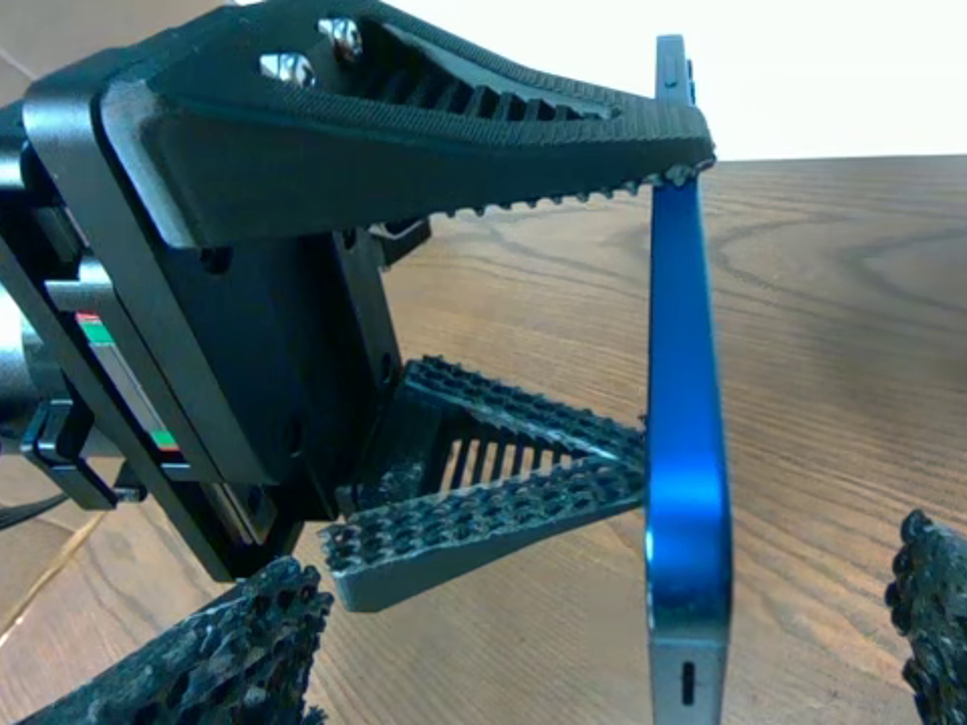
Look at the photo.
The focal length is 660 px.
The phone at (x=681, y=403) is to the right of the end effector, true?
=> Yep
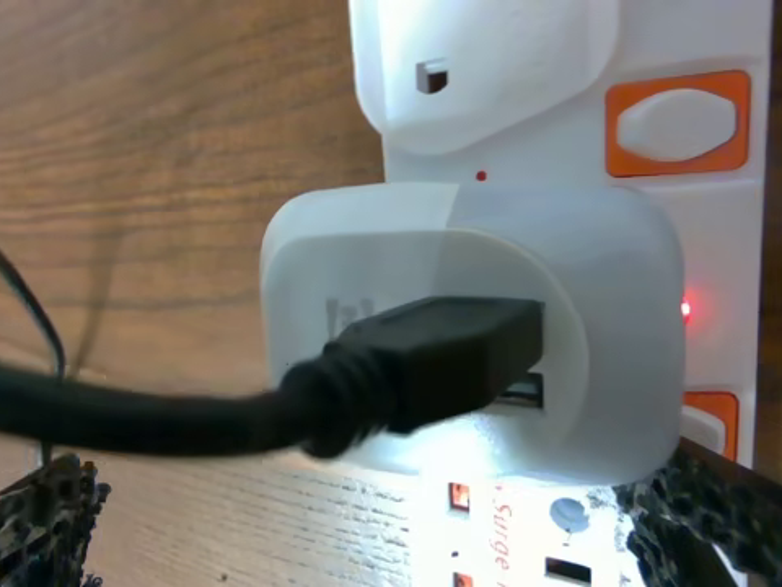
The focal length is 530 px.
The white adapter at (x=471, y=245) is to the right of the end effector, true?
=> Yep
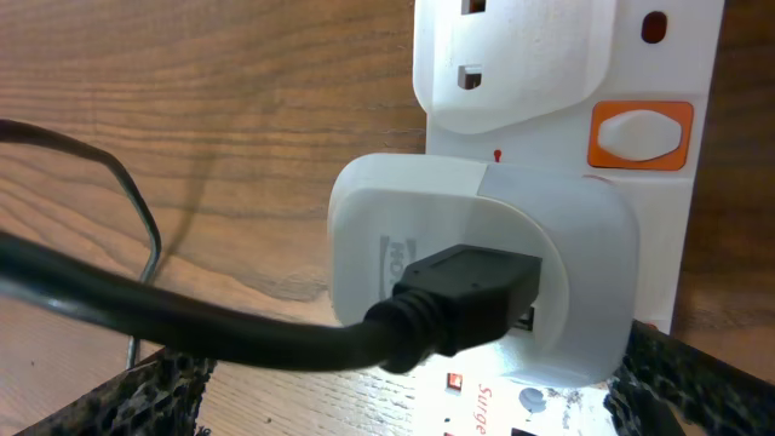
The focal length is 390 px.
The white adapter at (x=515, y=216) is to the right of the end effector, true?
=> Yep
